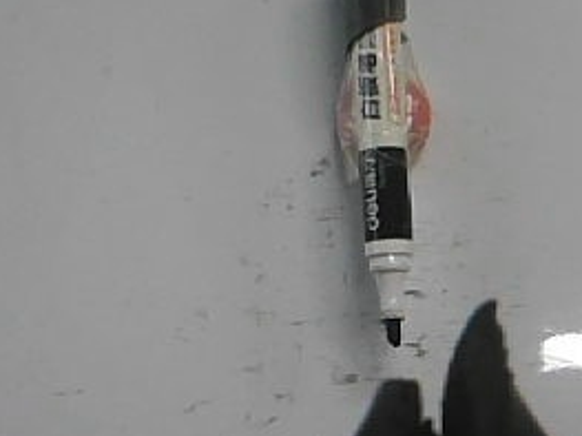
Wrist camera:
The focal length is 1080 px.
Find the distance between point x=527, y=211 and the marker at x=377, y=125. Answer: About 57 mm.
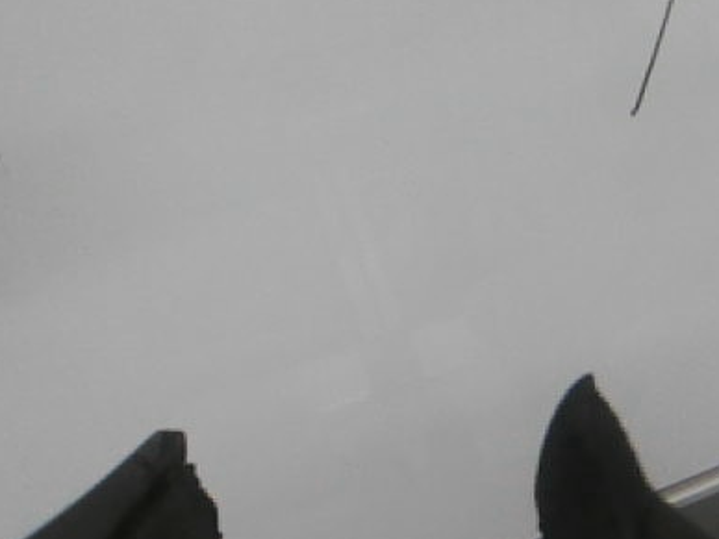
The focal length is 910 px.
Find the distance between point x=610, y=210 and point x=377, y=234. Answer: About 113 mm.
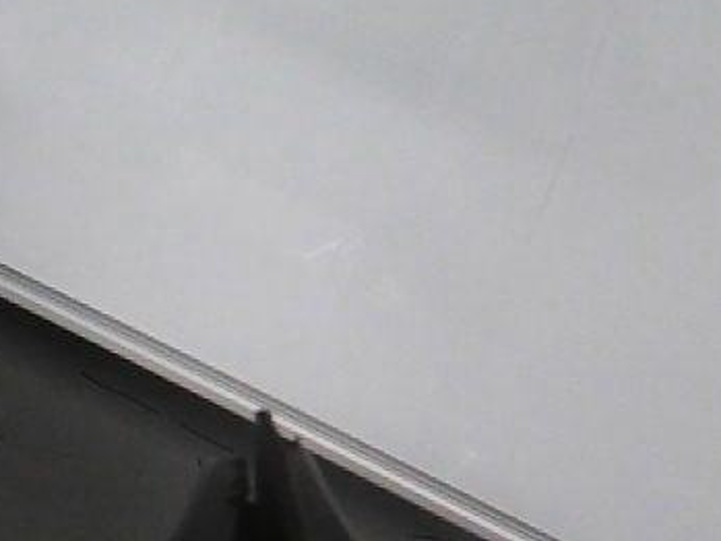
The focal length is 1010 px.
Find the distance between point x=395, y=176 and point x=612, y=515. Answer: About 178 mm.
